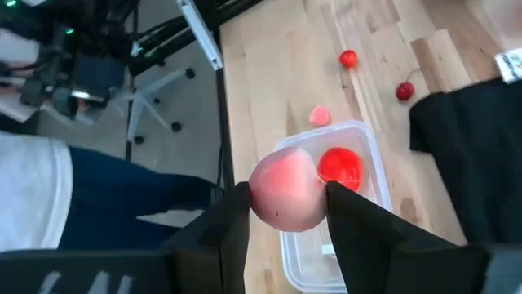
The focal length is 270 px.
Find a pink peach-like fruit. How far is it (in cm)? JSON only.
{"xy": [285, 194], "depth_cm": 9.5}
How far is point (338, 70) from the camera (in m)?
0.411
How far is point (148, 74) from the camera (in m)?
2.068
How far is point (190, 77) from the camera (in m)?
1.801
